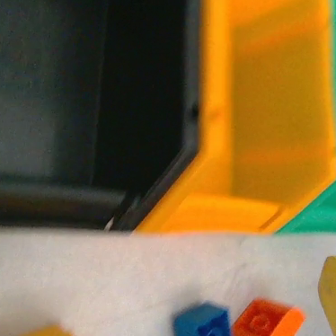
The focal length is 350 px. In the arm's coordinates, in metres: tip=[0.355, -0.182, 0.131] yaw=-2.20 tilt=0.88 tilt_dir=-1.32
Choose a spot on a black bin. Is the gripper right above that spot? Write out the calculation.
Black bin: pixel (20, 61)
Where the gripper would land: (8, 244)
Error right in the image ≈ -0.001 m
Error up in the image ≈ 0.096 m
Image right, in the arm's axes = (cos(yaw), sin(yaw)) = (cos(-2.20), sin(-2.20)) = (-0.589, -0.808)
Image up, in the arm's axes = (-sin(yaw), cos(yaw)) = (0.808, -0.589)
Move = error right * image right + error up * image up = -0.001 * (-0.589, -0.808) + 0.096 * (0.808, -0.589) = (0.078, -0.056) m
Target = tip + move = (0.355, -0.182) + (0.078, -0.056) = (0.433, -0.238) m
Length of the move = sqrt(0.078^2 + (-0.056)^2) = 0.096 m
Lined up (within 0.02 m)? 0.096 >= 0.02, so no
